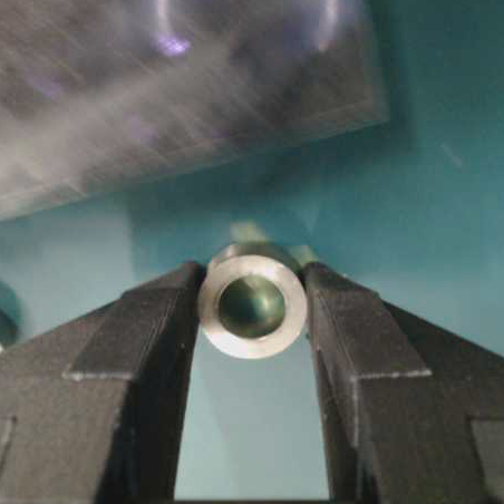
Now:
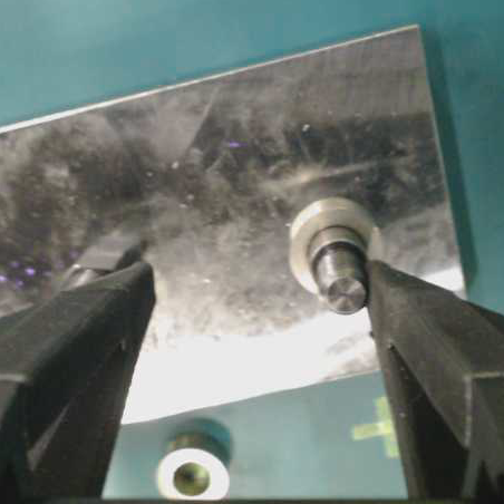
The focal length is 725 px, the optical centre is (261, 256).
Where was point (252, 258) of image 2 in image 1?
out of view
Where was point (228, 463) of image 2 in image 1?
[18, 343]
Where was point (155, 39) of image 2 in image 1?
out of view
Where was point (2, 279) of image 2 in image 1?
out of view
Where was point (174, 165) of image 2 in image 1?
out of view
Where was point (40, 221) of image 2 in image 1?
out of view
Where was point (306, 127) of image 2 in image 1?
out of view
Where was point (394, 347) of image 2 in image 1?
on the gripper
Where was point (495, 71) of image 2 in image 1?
out of view
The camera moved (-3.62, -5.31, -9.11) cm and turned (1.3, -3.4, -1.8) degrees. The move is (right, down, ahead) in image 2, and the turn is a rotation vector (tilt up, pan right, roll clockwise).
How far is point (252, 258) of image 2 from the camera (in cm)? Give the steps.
Match in image 1: out of view, so can't triangulate
Depth ≈ 21.8 cm
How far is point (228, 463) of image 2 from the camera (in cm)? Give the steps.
Match in image 1: (18, 343)
Lens distortion: small
With the camera's turn undone = (18, 343) rotated by (-1.3, 3.4, 1.8) degrees = (62, 351)
Disparity in x = 62 − 228 = -166 px
Pixels from centre = 62 − 261 = -199 px
Depth = (focal length × move right − pixels from centre × move ahead) / disparity = (725 × (-3.62) − (-199) × (-9.11)) / (-166) = (-2624.5 − 1812.89) / (-166) = -4437.39 / (-166) = 26.7 cm
